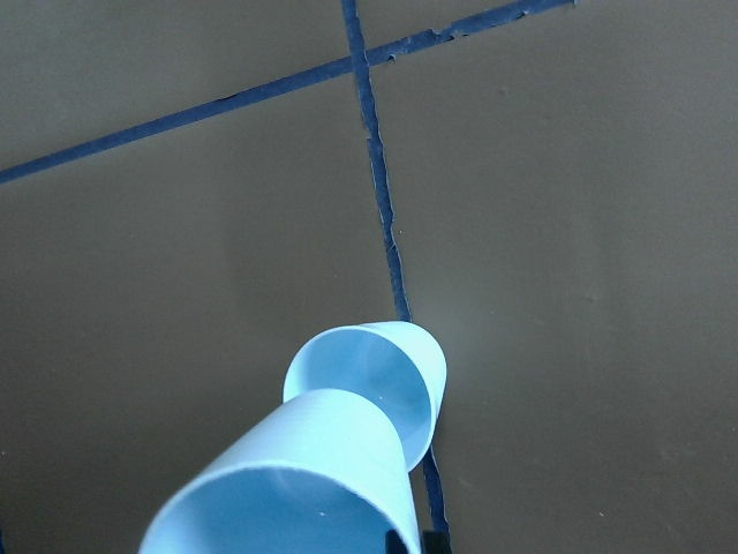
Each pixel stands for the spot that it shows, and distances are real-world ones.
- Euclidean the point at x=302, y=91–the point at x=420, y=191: 101 mm.
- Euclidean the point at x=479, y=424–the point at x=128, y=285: 271 mm.
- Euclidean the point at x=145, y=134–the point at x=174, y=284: 110 mm.
